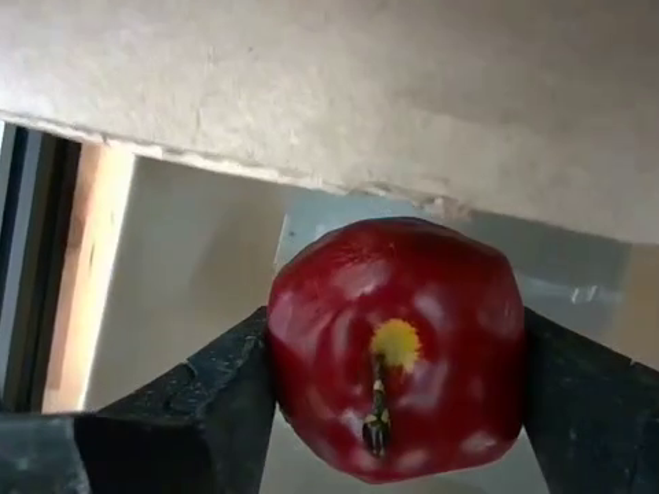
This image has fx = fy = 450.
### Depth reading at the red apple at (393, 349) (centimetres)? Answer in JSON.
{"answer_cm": 8.2}

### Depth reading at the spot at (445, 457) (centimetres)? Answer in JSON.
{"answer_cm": 8.4}

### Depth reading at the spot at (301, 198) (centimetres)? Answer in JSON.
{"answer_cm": 17.6}

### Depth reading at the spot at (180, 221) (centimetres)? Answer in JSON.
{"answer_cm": 19.0}

